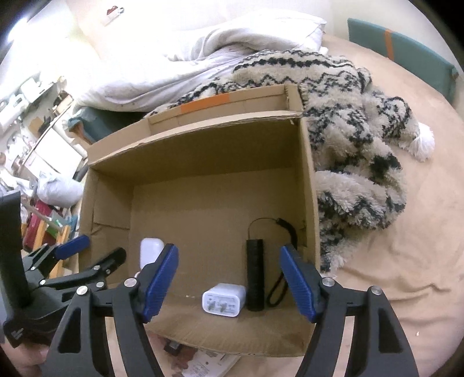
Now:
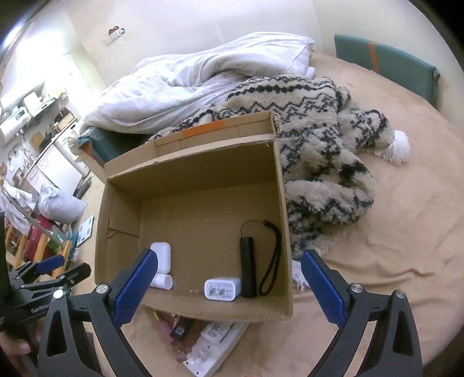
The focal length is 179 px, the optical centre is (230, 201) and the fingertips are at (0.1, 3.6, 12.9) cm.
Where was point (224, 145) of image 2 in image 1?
[231, 120]
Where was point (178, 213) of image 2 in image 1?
[173, 203]
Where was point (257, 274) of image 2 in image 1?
[266, 282]
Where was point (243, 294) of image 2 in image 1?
[248, 306]
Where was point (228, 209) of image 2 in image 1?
[233, 201]
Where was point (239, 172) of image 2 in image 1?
[250, 156]
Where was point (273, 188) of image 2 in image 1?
[289, 177]
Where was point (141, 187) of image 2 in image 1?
[129, 173]
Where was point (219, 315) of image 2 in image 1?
[219, 344]
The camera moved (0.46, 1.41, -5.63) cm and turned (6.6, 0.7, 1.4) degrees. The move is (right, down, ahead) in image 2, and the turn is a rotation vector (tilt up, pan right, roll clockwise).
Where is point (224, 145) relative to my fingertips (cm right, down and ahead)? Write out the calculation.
Match in image 1: (231, 120)
Lens distortion: small
Corrected for the turn = (231, 120) rotated by (-6.6, -0.7, -1.4) degrees = (227, 144)
Parallax in x = 227 - 224 = 3 px, too small to triangulate
Depth by eye ≈ 20.4 cm
Right of the camera ≈ -0.8 cm
Down from the camera ≈ -6.6 cm
Offset = (right, down, depth) - fingertips = (-0.8, -6.6, 20.4) - (0.1, 3.6, 12.9) = (-0.9, -10.2, 7.5) cm
Between the fingers? no
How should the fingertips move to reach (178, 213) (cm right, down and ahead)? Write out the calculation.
Match in image 1: (173, 203)
Lens distortion: small
Corrected for the turn = (173, 203) rotated by (-6.6, -0.7, -1.4) degrees = (170, 225)
Parallax in y = 225 - 213 = 12 px
Pixels from centre = 225 - 201 = 24 px
Depth = (focal length * move down - pixels from centre * move ahead) / parallax = (179 * 1.41 - 24 * (-5.63)) / 12 = (252.39 - (-135.12)) / 12 = 387.51 / 12 = 32.3 cm
Right of the camera ≈ -9.7 cm
Down from the camera ≈ 2.2 cm
Offset = (right, down, depth) - fingertips = (-9.7, 2.2, 32.3) - (0.1, 3.6, 12.9) = (-9.8, -1.4, 19.4) cm
Between the fingers? no
